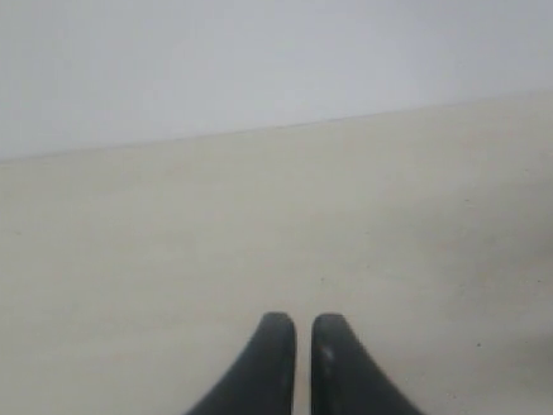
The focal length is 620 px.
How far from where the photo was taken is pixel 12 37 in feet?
1.978

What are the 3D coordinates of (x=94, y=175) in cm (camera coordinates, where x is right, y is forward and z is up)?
(-17.9, 62.8, 3.2)

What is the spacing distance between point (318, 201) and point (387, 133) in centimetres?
14.4

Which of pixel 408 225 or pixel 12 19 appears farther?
pixel 12 19

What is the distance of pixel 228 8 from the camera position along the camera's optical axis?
608mm

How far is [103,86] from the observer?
25.05 inches

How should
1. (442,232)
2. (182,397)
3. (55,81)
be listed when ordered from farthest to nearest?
(55,81)
(442,232)
(182,397)

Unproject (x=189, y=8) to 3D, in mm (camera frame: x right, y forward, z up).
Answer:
(-83, 605, 190)

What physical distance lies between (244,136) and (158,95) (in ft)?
0.318

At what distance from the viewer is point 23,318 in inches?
17.75

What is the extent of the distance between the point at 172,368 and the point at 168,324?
4.2 cm

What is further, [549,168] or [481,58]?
[481,58]

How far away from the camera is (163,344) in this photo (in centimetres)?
40.7

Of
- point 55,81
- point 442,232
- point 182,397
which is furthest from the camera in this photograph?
point 55,81

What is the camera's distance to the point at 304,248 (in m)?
0.478

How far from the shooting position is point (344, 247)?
0.473 m

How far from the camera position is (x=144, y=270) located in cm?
48.2

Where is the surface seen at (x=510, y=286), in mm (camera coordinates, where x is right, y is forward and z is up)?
(156, 407, -53)

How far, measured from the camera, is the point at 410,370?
1.175 ft

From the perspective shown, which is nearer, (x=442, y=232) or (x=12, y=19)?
(x=442, y=232)

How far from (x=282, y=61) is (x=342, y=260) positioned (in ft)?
0.872

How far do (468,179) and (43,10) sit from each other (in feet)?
1.364

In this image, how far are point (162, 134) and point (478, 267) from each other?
376 millimetres
